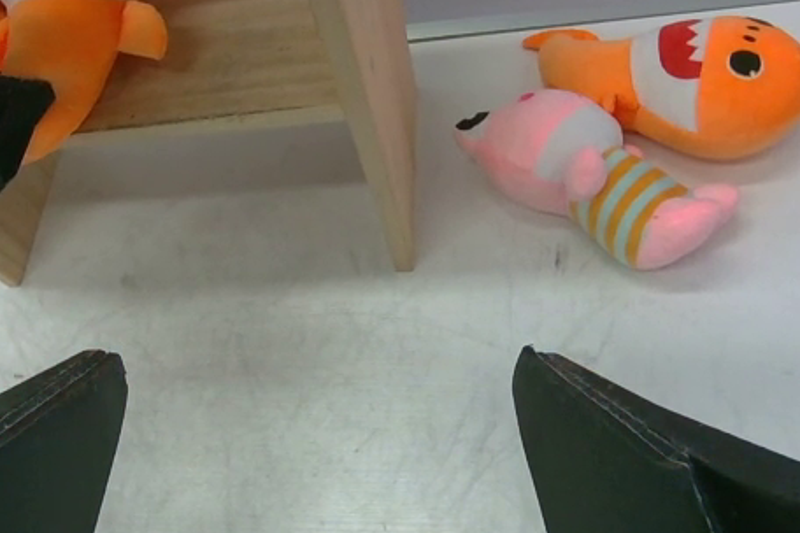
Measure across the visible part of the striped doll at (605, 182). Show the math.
Real size ≈ 17.8 cm
Opposite edges: (494, 114), (705, 243)
Size in pixels = √((705 − 494)² + (243 − 114)²) = 247 px
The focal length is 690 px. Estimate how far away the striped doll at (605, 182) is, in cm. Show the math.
Depth = focal length × real size / size in pixels = 690 × 17.8 / 247 = 49.7 cm
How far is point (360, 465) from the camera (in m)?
0.515
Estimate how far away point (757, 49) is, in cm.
48.3
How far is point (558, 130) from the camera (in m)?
0.503
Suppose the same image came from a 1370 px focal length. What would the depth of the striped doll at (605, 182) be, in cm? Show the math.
Depth = focal length × real size / size in pixels = 1370 × 17.8 / 247 = 98.7 cm
